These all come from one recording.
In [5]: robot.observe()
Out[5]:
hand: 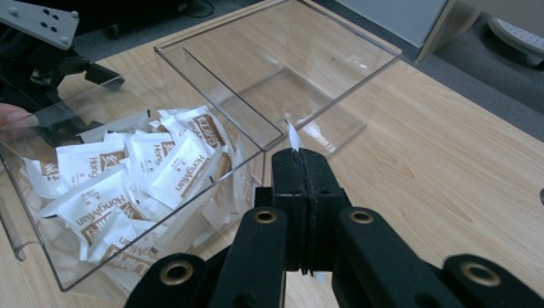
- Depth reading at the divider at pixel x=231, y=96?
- 232 millimeters
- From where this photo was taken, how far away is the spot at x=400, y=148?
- 348 millimeters
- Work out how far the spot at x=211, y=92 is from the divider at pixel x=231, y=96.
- 21 millimeters
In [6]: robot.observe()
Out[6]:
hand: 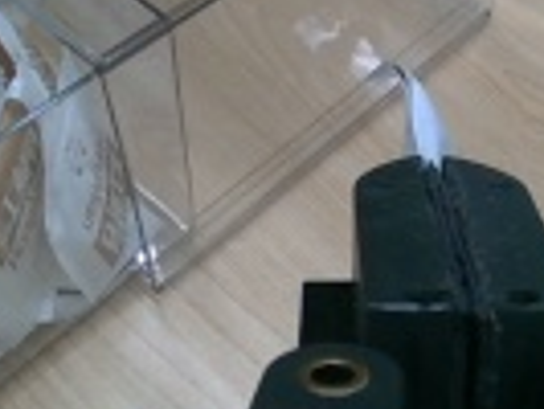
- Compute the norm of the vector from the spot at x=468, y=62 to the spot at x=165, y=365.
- 173 millimeters
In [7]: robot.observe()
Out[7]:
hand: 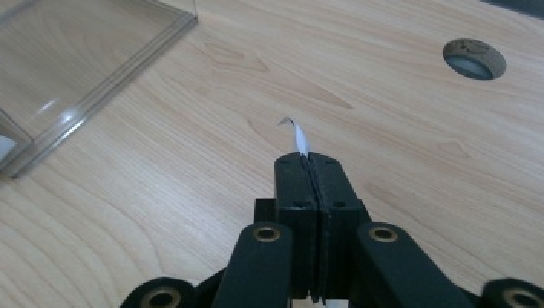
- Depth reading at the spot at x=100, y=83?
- 255 millimeters
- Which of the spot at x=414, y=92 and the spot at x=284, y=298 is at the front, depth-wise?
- the spot at x=284, y=298
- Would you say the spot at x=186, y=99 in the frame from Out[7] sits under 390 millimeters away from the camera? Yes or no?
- yes
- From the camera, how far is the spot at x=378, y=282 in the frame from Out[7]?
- 60 millimeters
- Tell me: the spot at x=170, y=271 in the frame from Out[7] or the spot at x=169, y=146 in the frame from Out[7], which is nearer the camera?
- the spot at x=170, y=271 in the frame from Out[7]
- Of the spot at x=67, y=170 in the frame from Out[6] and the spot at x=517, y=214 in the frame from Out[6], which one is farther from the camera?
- the spot at x=67, y=170 in the frame from Out[6]
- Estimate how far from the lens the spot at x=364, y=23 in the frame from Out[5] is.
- 1570 millimeters
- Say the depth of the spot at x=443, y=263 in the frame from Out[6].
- 88 millimeters
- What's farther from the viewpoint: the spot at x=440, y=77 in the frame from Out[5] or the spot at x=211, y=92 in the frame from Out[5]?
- the spot at x=440, y=77 in the frame from Out[5]
